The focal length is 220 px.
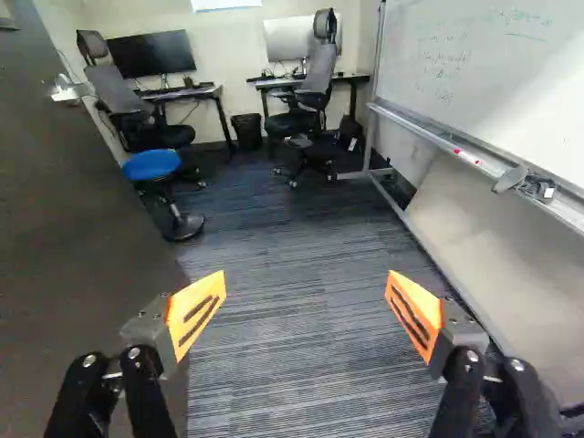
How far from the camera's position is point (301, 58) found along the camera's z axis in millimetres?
2429

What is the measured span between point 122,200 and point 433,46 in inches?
56.75

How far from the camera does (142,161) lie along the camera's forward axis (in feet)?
4.114

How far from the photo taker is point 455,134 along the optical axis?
2.977 feet

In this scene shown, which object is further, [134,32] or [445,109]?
[134,32]

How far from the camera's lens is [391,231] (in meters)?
1.488

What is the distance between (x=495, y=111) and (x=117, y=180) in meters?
1.338

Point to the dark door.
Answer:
(78, 229)

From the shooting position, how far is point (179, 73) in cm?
248.5

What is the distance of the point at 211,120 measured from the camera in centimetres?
286.0

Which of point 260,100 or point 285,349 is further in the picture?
point 260,100

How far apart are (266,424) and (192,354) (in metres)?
0.433

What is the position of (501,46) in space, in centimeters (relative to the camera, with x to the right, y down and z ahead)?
(63.9, -57.9, 65.7)

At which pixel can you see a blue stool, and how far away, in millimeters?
(152, 164), 1251 millimeters

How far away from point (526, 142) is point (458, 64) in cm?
44.4

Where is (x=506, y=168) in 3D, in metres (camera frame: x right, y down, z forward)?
(0.687, -0.202, 0.707)

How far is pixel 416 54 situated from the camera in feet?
3.537

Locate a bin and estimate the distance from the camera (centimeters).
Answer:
[247,130], 274.6 centimeters

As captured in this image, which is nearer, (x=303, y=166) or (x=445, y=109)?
(x=445, y=109)

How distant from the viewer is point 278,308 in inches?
43.59
